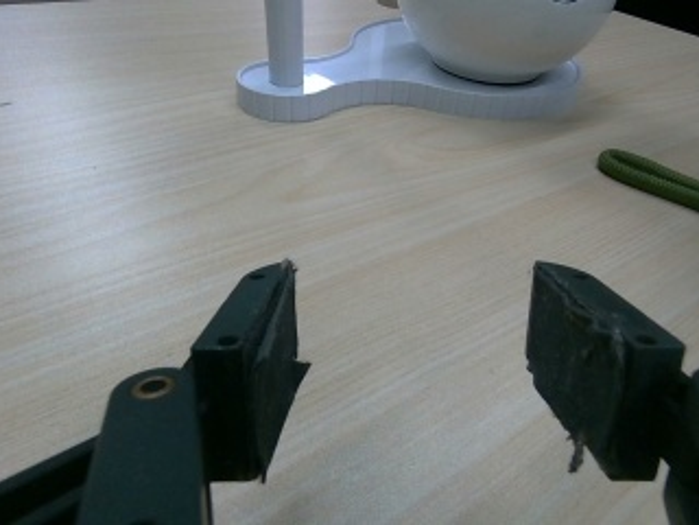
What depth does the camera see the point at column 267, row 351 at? 7.6 cm
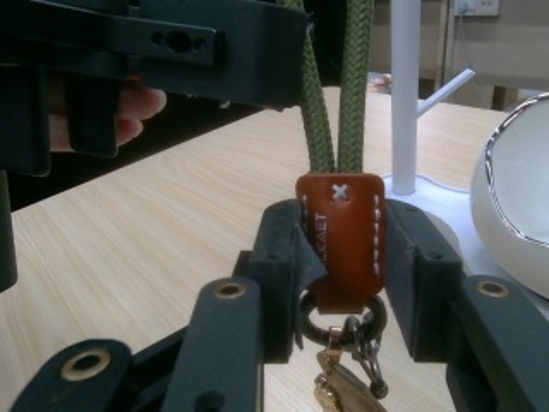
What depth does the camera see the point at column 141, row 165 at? 48.2 cm
